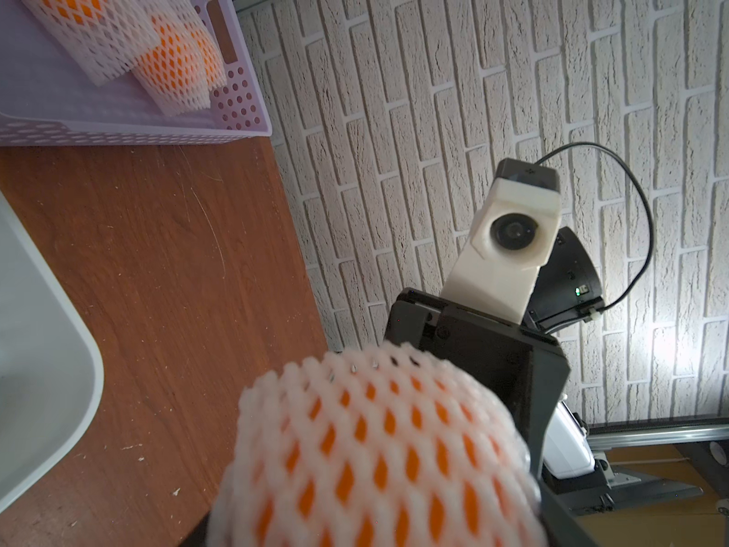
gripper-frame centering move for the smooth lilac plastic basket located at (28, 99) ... Left: 27.9 centimetres, up: 9.9 centimetres.
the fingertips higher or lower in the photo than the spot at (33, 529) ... Higher.
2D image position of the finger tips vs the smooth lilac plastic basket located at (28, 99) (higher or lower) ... Lower.
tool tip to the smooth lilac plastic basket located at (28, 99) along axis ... 21.2 centimetres.
